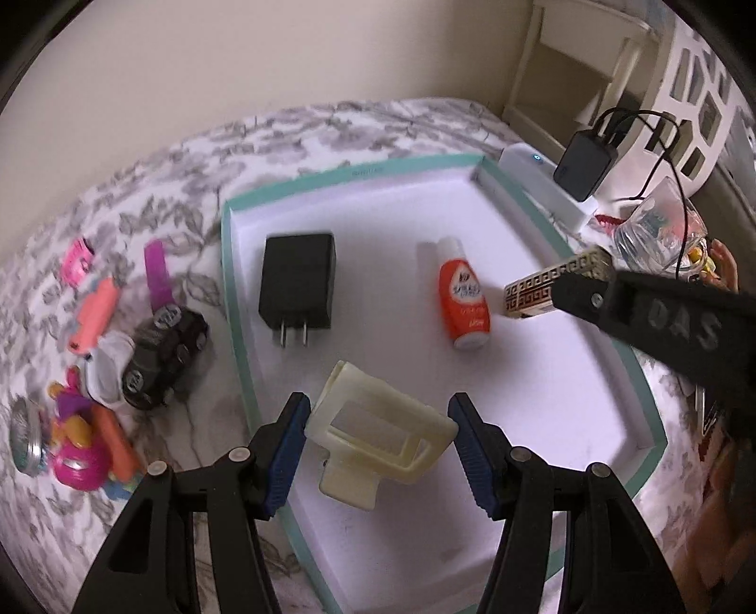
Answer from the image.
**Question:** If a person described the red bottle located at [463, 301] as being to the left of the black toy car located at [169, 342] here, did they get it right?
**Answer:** no

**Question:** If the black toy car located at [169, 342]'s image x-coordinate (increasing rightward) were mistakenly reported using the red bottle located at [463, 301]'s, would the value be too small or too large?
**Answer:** too large

